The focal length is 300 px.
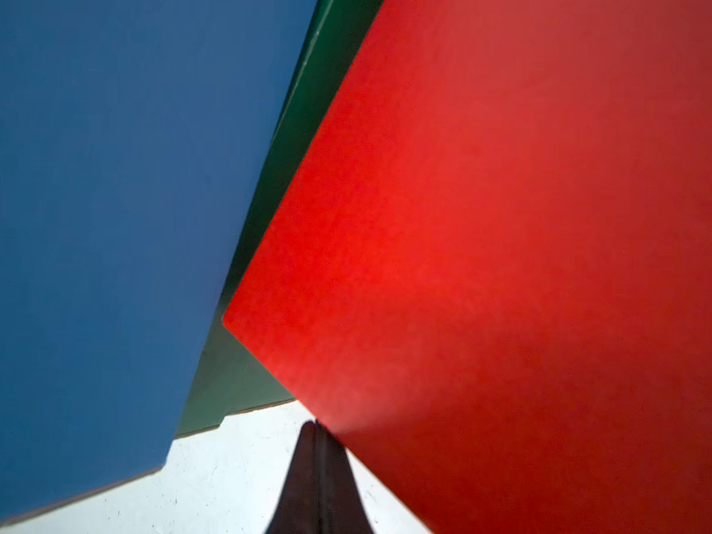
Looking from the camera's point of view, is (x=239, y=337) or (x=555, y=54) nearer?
(x=555, y=54)

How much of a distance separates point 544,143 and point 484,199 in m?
0.014

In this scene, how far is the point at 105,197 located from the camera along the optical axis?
5.8cm

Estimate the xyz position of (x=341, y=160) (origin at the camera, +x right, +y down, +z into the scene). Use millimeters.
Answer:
(-5, -28, 86)

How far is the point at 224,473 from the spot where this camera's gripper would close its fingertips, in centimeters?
17.8

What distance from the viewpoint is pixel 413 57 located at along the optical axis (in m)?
0.079

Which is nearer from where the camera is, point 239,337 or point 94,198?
point 94,198

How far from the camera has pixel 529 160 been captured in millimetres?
67

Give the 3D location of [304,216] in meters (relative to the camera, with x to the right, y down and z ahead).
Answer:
(-0.017, -0.014, 0.091)

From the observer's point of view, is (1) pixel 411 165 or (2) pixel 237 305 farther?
(2) pixel 237 305

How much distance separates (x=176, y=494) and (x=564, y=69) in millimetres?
322

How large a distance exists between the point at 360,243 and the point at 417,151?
0.084 ft

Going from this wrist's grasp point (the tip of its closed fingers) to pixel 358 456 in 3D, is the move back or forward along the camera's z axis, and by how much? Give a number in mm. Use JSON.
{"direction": "back", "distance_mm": 18}

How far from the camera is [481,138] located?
0.070 meters

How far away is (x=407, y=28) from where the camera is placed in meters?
0.081

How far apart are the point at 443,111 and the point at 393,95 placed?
1.5 centimetres

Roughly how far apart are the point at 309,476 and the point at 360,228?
58mm

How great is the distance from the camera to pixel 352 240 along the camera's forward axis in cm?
8.2

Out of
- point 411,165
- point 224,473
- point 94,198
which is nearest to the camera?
point 94,198

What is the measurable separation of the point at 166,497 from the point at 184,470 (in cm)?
2.8

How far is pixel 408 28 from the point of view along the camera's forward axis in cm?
8.1

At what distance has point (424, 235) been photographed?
0.074 meters

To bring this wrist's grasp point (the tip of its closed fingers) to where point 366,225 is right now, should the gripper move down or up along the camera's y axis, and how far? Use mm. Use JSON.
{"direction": "up", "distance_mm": 61}

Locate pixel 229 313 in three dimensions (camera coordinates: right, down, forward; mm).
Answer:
(-46, 15, 102)

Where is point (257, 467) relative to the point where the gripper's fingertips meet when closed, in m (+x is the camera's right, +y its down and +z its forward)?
(-0.061, 0.084, 0.113)

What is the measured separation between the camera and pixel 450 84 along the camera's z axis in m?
0.074

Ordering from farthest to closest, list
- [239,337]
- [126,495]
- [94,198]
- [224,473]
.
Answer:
1. [126,495]
2. [224,473]
3. [239,337]
4. [94,198]
